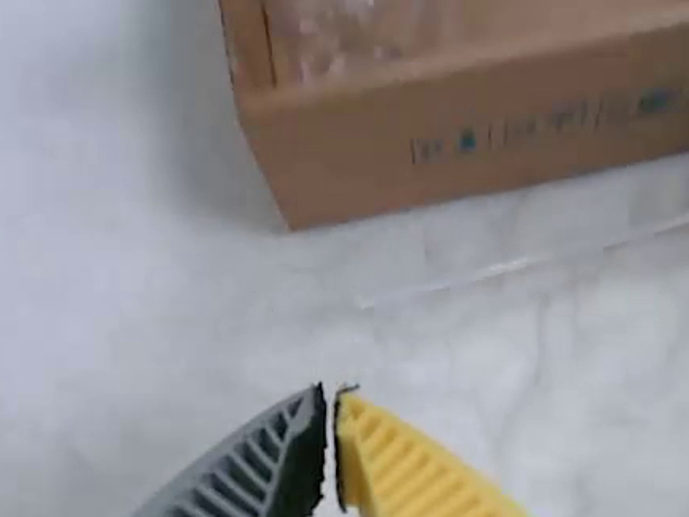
Prompt: What distance is the surface at (214, 497) from the camera at (cm)?
Response: Its depth is about 10.2 cm.

Prompt: From this vantage point, how far off is the surface at (241, 330) (cm)?
Response: 24.5 cm or so.

Prompt: hey which is further back, the surface at (204, 31) or the surface at (153, 468)
Response: I'd go with the surface at (204, 31).

Prompt: The surface at (27, 350) is how far from the camera (cm)?
Response: The camera is 25.2 cm from the surface at (27, 350).

Prompt: Compute the depth of the surface at (128, 158) in camera coordinates. Use cm.
Response: 27.7 cm, roughly.

Prompt: camera to the surface at (61, 330) distance pls
Use cm.
Response: 25.3 cm.

